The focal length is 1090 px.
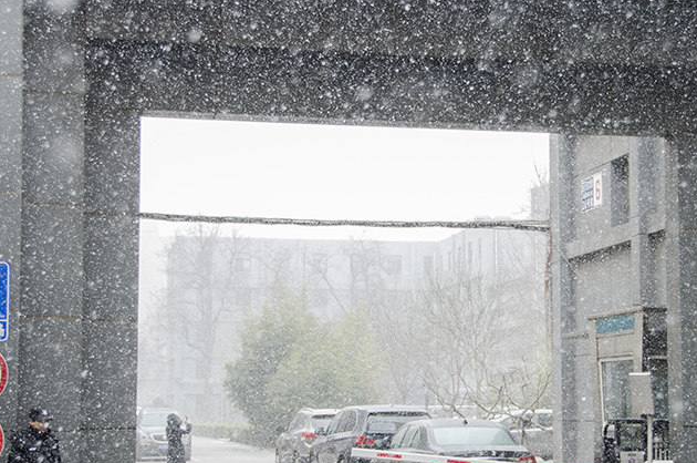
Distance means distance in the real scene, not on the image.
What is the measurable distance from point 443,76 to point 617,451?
513 centimetres

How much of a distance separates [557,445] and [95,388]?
38.0 ft

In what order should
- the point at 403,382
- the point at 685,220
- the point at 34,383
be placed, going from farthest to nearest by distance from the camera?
the point at 403,382 > the point at 685,220 > the point at 34,383

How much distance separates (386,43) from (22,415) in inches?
216

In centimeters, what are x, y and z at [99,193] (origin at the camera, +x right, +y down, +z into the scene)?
(-280, -43, 1243)

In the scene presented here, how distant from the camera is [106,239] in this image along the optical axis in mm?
12413

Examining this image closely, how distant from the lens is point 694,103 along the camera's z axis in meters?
13.3

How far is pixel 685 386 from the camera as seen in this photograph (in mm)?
12914

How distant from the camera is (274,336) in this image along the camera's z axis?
4772 centimetres

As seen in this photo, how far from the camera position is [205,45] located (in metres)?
12.2

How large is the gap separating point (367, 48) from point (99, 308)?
417 centimetres

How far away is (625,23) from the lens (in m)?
12.2

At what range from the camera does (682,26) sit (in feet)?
40.2

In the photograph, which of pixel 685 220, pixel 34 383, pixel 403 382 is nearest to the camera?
pixel 34 383

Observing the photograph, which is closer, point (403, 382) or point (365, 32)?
point (365, 32)

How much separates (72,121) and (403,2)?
3710 millimetres

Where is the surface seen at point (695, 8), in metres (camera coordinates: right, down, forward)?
(3.86, -2.48, 12.03)

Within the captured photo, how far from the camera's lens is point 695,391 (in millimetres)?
12898

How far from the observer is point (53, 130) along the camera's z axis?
11.5m

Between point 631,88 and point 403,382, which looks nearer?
point 631,88

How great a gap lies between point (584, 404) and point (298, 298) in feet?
95.8

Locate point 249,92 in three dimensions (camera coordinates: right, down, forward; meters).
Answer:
(-1.16, -1.63, 12.95)
